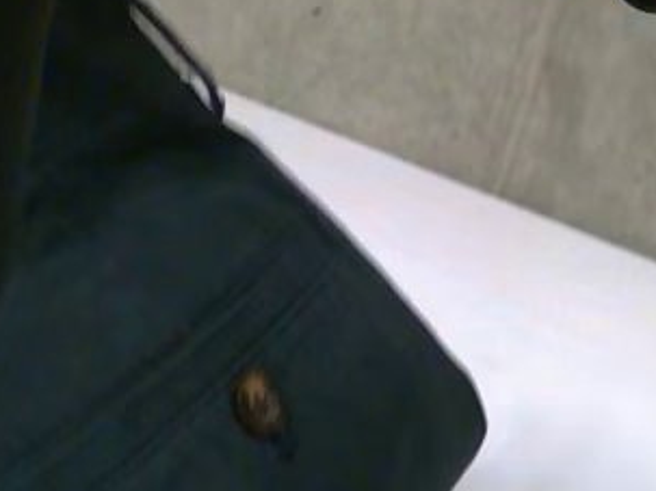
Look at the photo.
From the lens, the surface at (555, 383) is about 44 centimeters away.
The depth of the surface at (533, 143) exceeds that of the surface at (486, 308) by 18 centimeters.
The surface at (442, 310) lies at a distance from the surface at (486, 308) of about 3 centimeters.
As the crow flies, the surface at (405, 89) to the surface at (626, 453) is 42 centimeters.
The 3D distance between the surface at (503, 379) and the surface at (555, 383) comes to 3 centimeters.
